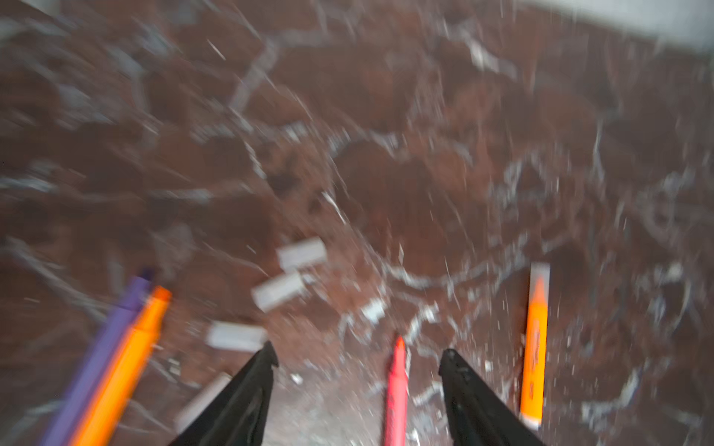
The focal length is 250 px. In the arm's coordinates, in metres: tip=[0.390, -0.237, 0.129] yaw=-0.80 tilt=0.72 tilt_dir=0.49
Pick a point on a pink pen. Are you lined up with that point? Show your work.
Pink pen: at (396, 389)
Going straight down, the gripper lands at: (319, 321)
Gap right in the image: about 0.065 m
Gap up in the image: about -0.052 m
Image right, in the arm's axes = (cos(yaw), sin(yaw)) = (cos(-0.80), sin(-0.80)) = (0.697, -0.717)
Image up, in the arm's axes = (-sin(yaw), cos(yaw)) = (0.717, 0.697)
Move = gap right * image right + gap up * image up = 0.065 * (0.697, -0.717) + (-0.052) * (0.717, 0.697) = (0.008, -0.083) m
Goal = tip + move = (0.390, -0.237) + (0.008, -0.083) = (0.398, -0.320) m
Length of the move = sqrt(0.008^2 + (-0.083)^2) = 0.083 m
Lined up (within 0.02 m)? 0.083 >= 0.02, so no
